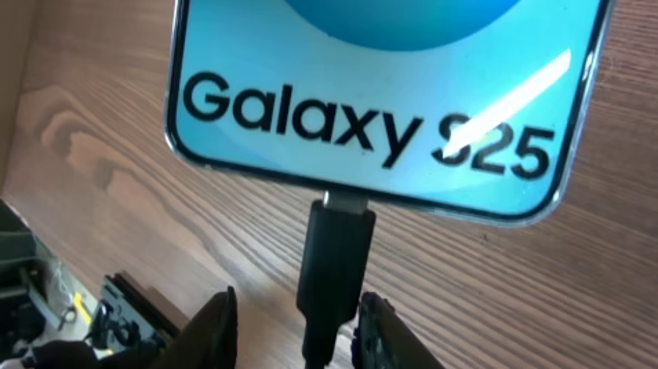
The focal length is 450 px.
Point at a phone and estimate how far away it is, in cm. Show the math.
Position in the image: (389, 29)
Endpoints: (176, 3), (596, 68)
Span in the image = √((596 − 176)² + (68 − 3)²) = 425 px
Actual span ≈ 6.8 cm
Depth = focal length × actual span ÷ span in the image = 450 × 6.8 ÷ 425 = 7.2 cm
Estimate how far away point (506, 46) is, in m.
0.069
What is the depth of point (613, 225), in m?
0.259
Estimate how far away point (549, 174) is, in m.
0.070
